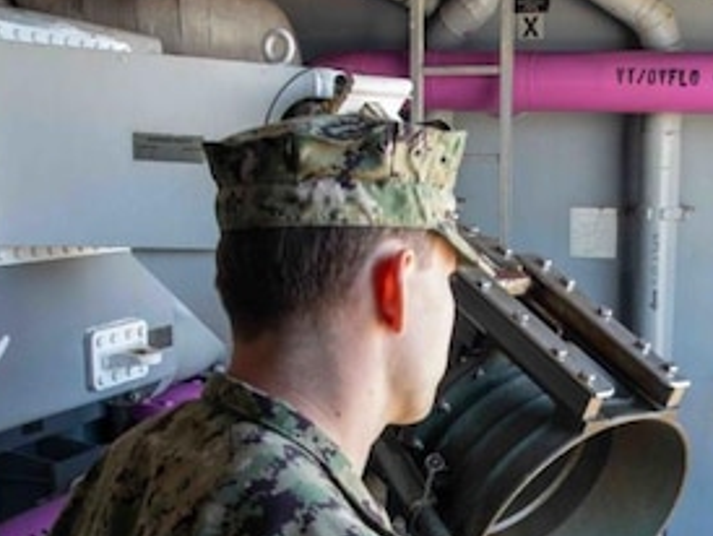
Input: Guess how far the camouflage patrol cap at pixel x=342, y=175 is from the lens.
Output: It's roughly 1.30 meters from the lens.
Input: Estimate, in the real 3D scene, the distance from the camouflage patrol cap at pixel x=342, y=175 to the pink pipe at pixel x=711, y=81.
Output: approx 3.33 meters
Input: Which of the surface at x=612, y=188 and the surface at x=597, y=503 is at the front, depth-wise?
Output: The closer one is the surface at x=597, y=503.
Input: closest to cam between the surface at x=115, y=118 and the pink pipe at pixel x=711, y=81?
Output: Closer: the surface at x=115, y=118
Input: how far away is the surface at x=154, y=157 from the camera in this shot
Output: It's 2.63 meters away.
